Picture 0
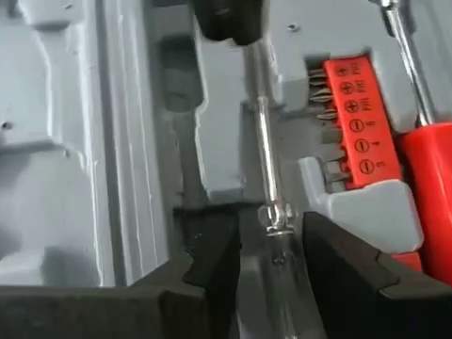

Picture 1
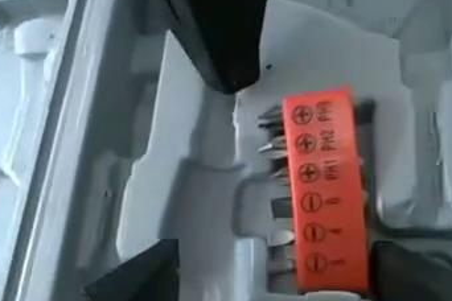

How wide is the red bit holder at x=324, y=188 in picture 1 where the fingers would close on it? around 1.7 centimeters
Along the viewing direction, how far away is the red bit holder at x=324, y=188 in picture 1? around 10.6 centimeters
